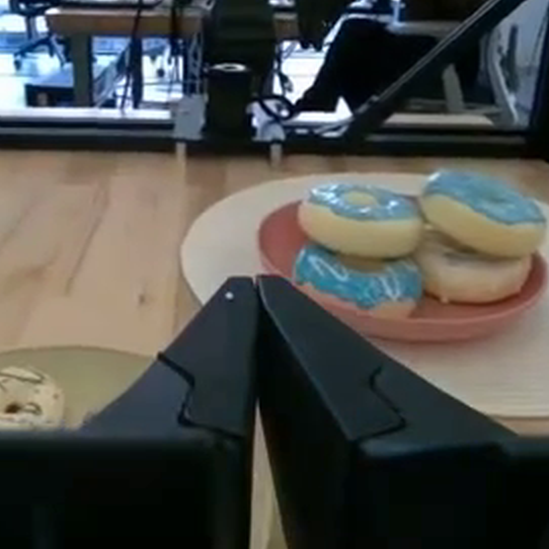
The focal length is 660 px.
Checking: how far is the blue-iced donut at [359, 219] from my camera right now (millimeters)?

419 mm

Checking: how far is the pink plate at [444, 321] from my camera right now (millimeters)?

386 mm

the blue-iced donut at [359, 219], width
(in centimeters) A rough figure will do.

8 cm

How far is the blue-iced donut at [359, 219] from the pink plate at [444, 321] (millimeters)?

80 mm

